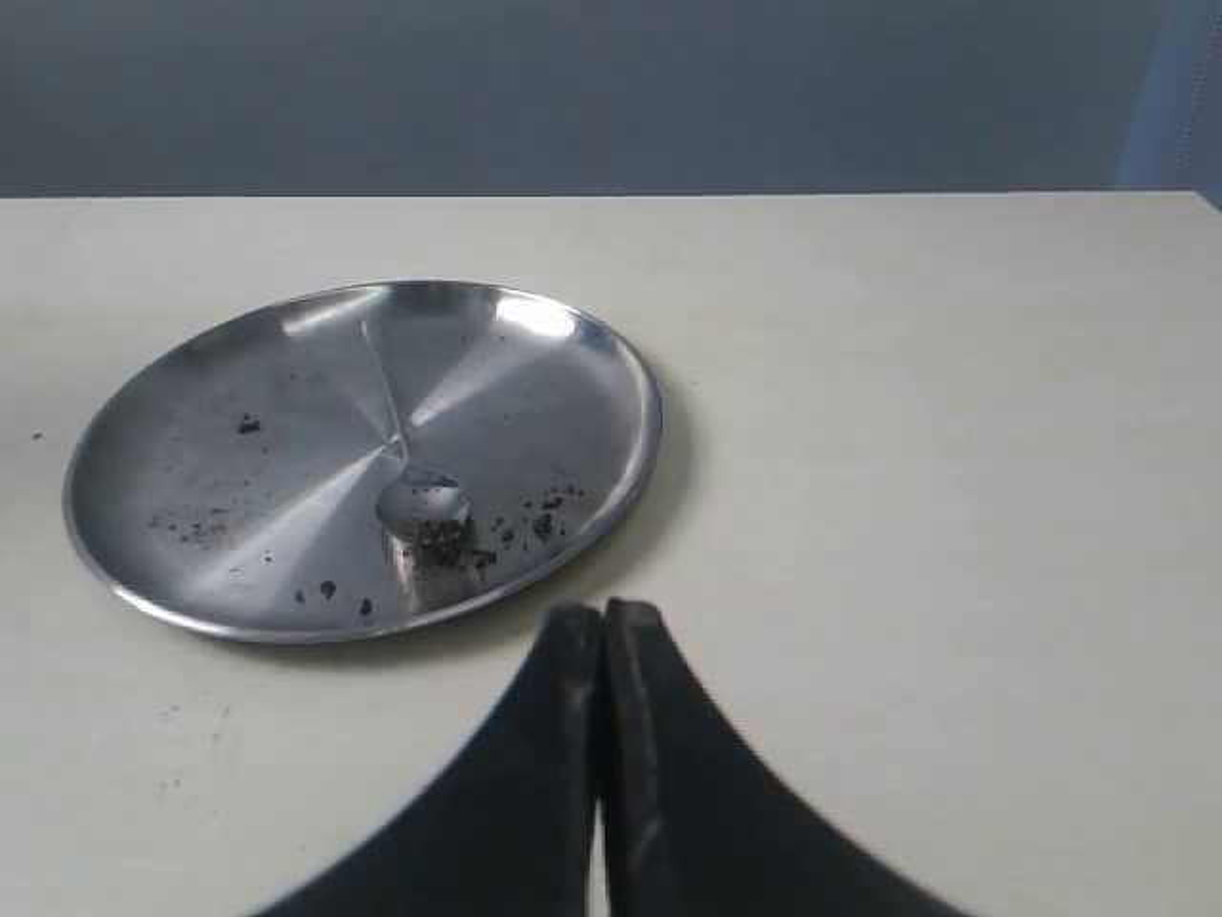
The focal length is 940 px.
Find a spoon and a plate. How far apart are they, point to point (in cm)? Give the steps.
Spoon: at (411, 470), depth ≈ 40.5 cm
Plate: at (556, 383), depth ≈ 45.7 cm
Offset in the image plane ≈ 7.2 cm
Depth offset = 45.7 − 40.5 = 5.2 cm
Straight-line distance = √(offset in the image plane² + depth offset²) = √(7.2² + 5.2²) = 8.9 cm
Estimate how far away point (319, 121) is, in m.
0.839
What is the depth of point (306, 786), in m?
0.294
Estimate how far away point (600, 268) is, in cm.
56.2
